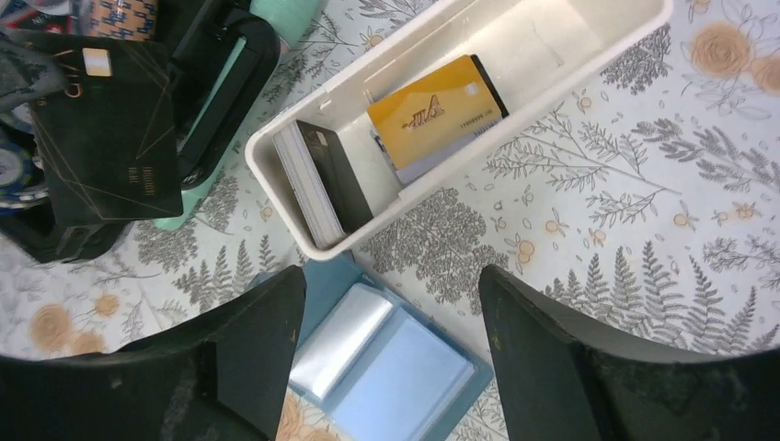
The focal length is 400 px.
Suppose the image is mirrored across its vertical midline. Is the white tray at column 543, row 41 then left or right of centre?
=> left
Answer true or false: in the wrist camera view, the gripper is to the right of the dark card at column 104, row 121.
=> true
